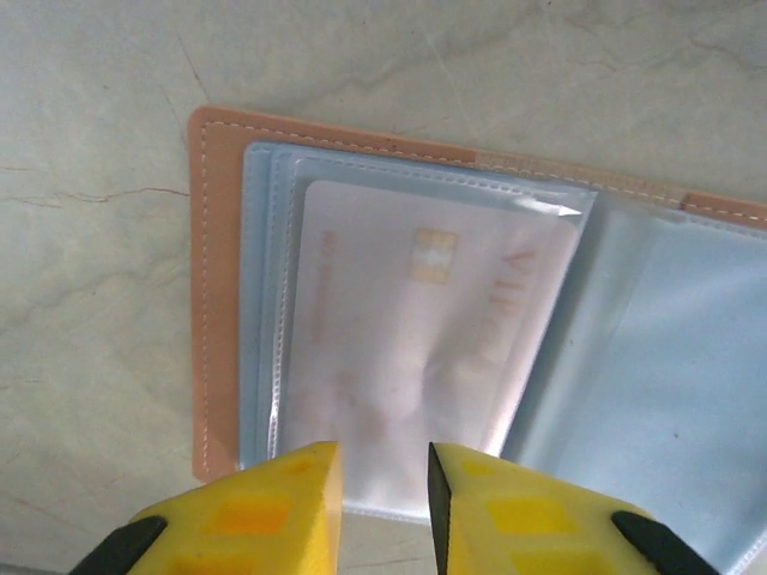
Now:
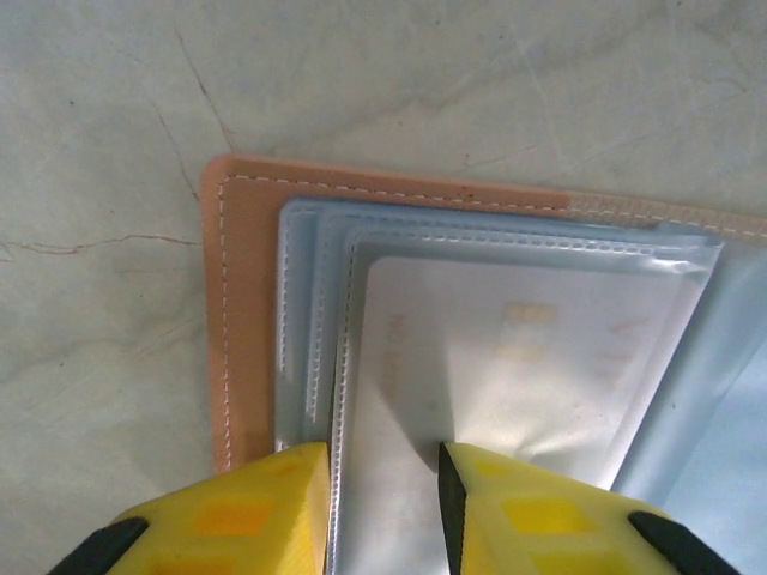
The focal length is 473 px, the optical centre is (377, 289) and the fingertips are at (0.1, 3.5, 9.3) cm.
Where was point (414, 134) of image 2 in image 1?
[352, 109]
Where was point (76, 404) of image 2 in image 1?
[103, 327]
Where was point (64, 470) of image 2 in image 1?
[93, 385]
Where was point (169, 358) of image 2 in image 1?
[172, 290]
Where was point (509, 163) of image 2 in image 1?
[429, 131]
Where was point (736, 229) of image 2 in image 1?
[618, 187]
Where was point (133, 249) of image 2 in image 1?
[147, 199]
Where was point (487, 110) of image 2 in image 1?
[407, 90]
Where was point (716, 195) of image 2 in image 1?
[605, 159]
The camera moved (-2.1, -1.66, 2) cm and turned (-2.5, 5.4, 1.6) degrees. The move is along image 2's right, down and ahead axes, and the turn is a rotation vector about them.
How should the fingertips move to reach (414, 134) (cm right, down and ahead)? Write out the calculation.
In image 1: (352, 109)
Lens distortion: small
With the camera's turn undone = (352, 109) rotated by (2.5, -5.4, -1.6) degrees = (301, 84)
Shift in x = 301 - 414 = -113 px
Pixels from centre = 301 - 377 = -76 px
Depth = (focal length · move right - pixels from centre · move ahead) / shift = (473 · (-2.1) - (-76) · 2) / (-113) = (-993.3 - (-152)) / (-113) = -841.3 / (-113) = 7.4 cm
Right of the camera = (x - centre x) · depth / focal length = (414 - 377) · 7.4 / 473 = 0.6 cm
Down from the camera = (y - centre y) · depth / focal length = (134 - 289) · 7.4 / 473 = -2.4 cm
From the fingertips = (right, down, depth) - fingertips = (0.6, -2.4, 7.4) - (0.1, 3.5, 9.3) = (0.5, -5.9, -1.9) cm
Would the fingertips close on that exact spot? no
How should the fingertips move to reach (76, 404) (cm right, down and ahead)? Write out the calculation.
In image 1: (103, 327)
Lens distortion: small
With the camera's turn undone = (103, 327) rotated by (2.5, -5.4, -1.6) degrees = (42, 317)
Shift in y = 317 - 404 = -87 px
Pixels from centre = 317 - 289 = 28 px
Depth = (focal length · move down - pixels from centre · move ahead) / shift = (473 · (-1.66) - 28 · 2) / (-87) = (-785.18 - 56) / (-87) = -841.18 / (-87) = 9.7 cm
Right of the camera ≈ -6.3 cm
Down from the camera ≈ 2.4 cm
From the fingertips = (right, down, depth) - fingertips = (-6.3, 2.4, 9.7) - (0.1, 3.5, 9.3) = (-6.4, -1.1, 0.4) cm
Would the fingertips close on that exact spot? no
